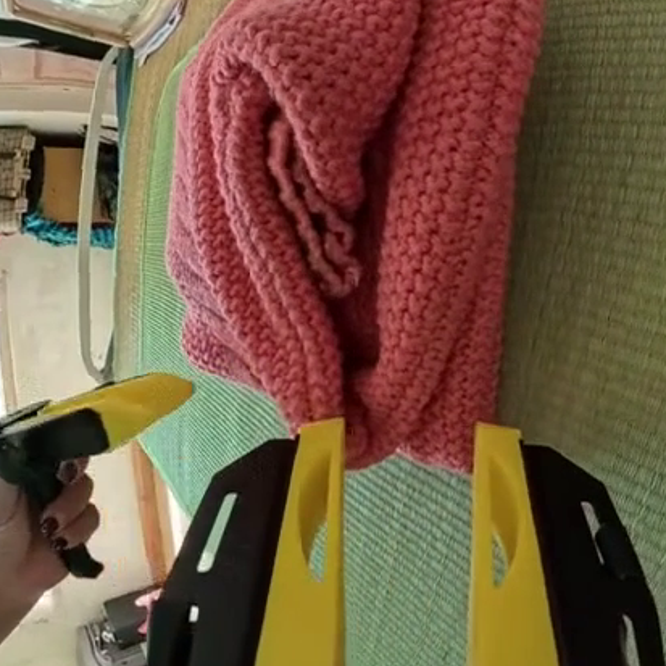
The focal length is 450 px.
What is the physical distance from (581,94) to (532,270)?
0.079m

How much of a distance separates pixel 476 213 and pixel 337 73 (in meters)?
0.065

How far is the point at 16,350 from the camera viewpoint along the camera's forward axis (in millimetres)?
2485

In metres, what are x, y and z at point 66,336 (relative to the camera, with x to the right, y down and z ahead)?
(-1.651, -0.052, 2.640)

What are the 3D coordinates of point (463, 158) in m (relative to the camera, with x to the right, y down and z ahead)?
(0.040, -0.059, 0.143)

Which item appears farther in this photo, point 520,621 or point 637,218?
point 637,218

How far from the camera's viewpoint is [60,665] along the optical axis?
275.5 cm

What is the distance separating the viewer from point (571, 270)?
0.552 feet

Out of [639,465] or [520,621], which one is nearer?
[520,621]

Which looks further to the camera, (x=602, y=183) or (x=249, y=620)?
(x=602, y=183)

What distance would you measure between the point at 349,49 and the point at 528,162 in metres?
0.094

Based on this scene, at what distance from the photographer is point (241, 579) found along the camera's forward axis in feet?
0.237

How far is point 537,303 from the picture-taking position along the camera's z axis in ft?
0.596

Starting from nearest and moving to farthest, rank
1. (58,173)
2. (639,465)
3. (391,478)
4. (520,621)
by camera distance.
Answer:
(520,621) < (639,465) < (391,478) < (58,173)

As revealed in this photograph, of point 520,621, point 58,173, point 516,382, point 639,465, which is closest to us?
point 520,621

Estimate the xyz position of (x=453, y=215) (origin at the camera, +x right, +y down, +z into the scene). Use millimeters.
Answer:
(39, -41, 149)

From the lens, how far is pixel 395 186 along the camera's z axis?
15.7cm

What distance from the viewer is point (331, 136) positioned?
149 millimetres

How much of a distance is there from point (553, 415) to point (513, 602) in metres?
0.129

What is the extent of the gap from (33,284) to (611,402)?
9.810 feet

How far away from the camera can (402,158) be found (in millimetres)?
154

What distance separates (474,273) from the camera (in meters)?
0.161

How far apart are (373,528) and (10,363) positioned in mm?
2986
